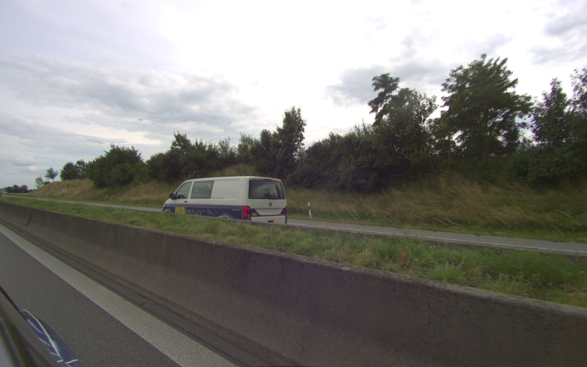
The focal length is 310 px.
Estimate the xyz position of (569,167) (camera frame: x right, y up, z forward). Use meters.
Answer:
(14.37, 0.75, 15.61)

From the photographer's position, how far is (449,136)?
2506 centimetres

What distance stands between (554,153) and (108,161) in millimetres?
65322

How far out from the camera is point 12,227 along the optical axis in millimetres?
12048

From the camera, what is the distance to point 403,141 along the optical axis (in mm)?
22834

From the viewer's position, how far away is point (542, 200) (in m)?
15.7

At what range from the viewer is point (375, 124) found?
26.1 metres

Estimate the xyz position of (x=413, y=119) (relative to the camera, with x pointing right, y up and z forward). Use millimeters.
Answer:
(8004, 3954, 19580)

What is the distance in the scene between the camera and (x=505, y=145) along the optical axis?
869 inches

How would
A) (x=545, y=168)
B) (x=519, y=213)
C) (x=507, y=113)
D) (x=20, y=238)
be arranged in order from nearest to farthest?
(x=20, y=238) < (x=519, y=213) < (x=545, y=168) < (x=507, y=113)

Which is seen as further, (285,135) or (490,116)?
(285,135)

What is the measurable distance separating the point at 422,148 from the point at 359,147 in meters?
4.39

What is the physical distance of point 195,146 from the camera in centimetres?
4006

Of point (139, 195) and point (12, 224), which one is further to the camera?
point (139, 195)

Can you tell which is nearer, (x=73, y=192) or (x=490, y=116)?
(x=490, y=116)

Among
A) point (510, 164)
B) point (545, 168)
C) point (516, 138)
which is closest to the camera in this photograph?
point (545, 168)

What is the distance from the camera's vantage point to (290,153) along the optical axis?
29.3 m

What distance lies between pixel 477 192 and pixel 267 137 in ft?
67.9

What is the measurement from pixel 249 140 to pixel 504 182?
30.2 meters

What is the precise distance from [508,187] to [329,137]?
14.8m

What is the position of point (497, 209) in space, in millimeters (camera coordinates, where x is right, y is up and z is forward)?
(10646, -1337, 15594)

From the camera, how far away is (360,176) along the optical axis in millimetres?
22478

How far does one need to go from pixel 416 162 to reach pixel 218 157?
90.3 ft
